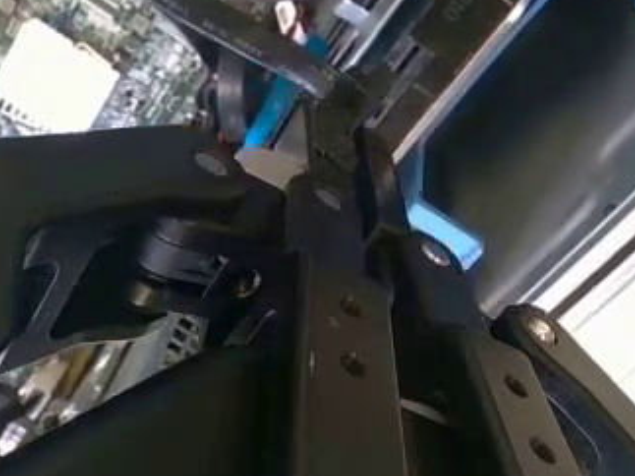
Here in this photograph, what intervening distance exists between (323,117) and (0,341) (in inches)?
3.49

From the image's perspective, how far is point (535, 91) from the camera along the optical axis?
0.269 m

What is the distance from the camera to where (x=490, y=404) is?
8.8cm

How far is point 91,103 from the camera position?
32.9 centimetres

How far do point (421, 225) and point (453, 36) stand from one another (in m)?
0.048

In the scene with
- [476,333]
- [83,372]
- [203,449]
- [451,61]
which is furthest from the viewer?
[83,372]

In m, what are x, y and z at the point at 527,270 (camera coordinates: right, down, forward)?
(0.054, 0.008, 0.203)

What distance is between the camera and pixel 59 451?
0.068 meters

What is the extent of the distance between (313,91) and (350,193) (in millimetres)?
35

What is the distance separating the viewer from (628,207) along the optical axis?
0.177 metres

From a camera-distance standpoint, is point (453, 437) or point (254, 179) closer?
point (453, 437)

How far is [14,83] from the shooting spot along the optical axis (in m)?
0.327

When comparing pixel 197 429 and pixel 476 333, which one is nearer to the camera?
pixel 197 429

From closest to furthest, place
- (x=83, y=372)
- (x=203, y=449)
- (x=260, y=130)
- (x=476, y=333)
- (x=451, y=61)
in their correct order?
(x=203, y=449) → (x=476, y=333) → (x=451, y=61) → (x=260, y=130) → (x=83, y=372)

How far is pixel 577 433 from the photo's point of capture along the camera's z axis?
0.351 feet

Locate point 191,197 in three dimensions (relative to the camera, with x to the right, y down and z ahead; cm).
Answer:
(-1.7, -0.5, 10.2)

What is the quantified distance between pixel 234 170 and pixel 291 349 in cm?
3.8

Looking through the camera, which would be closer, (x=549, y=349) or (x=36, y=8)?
(x=549, y=349)

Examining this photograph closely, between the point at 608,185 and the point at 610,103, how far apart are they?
0.116ft

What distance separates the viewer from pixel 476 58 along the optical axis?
0.175 m

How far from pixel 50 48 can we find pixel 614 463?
0.284m

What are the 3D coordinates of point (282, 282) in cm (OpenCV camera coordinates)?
(-0.4, 0.5, 9.8)

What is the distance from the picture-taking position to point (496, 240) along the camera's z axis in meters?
0.228
